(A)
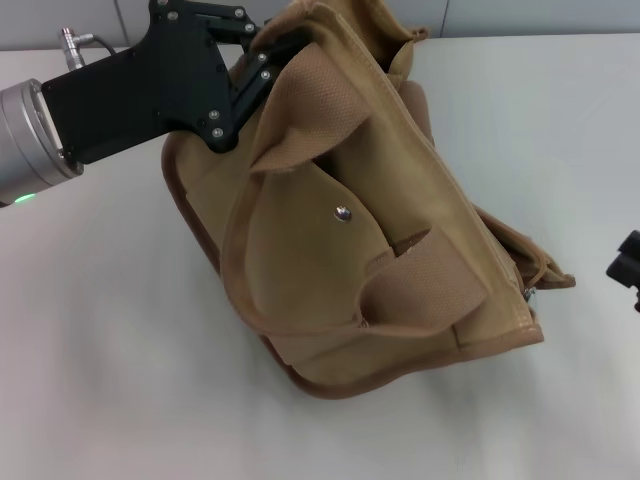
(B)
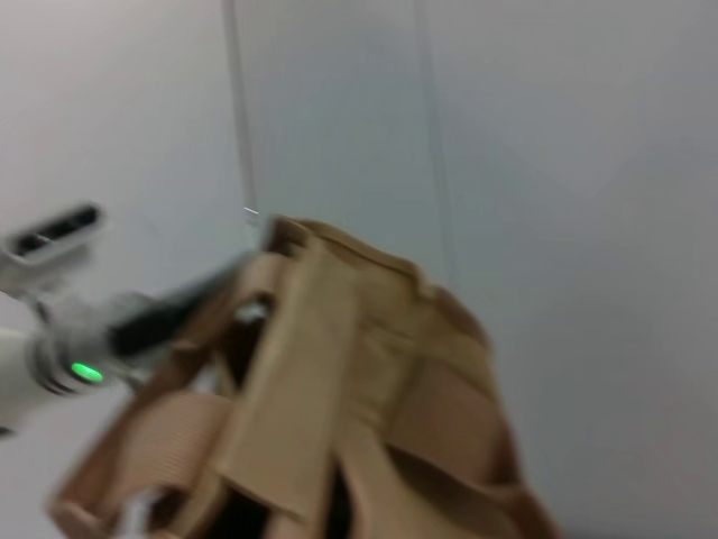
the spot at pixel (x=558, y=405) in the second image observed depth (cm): 64.2
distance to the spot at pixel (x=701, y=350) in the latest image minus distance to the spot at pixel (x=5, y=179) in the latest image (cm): -34.8
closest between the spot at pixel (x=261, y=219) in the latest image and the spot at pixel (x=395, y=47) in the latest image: spot at pixel (x=395, y=47) in the latest image
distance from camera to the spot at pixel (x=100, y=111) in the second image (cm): 93.3
